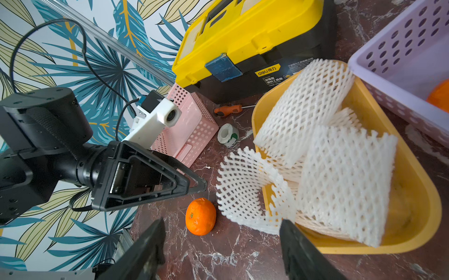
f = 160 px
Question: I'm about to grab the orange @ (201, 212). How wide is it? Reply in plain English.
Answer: About 7.0 cm across.

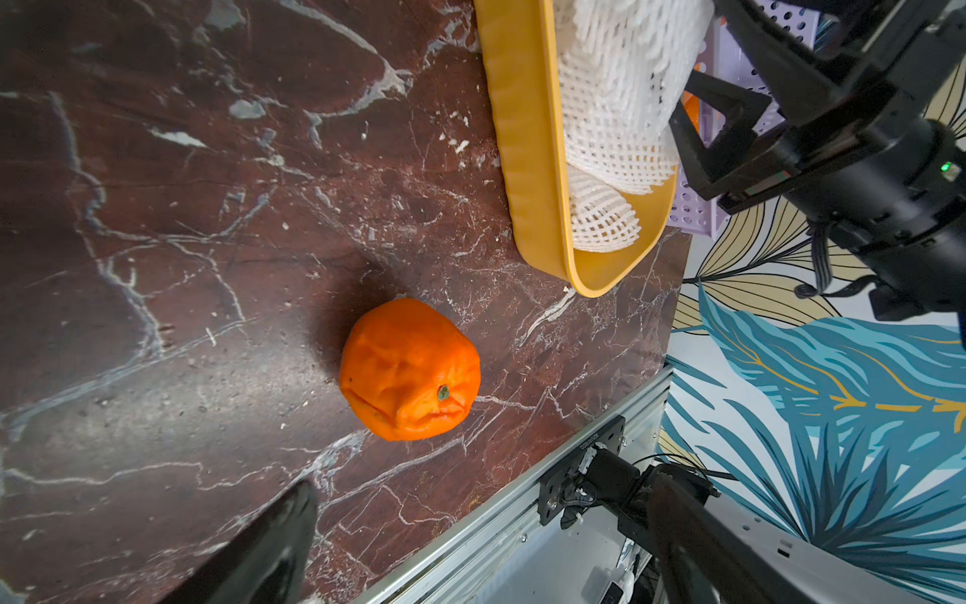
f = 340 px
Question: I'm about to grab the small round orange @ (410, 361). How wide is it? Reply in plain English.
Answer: About 7.5 cm across.

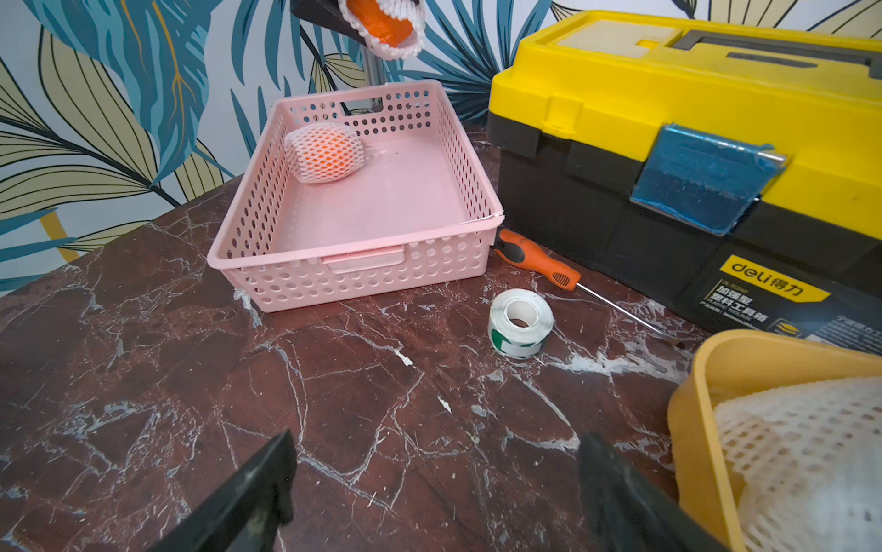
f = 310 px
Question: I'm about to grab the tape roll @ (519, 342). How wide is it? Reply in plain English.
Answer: About 5.2 cm across.

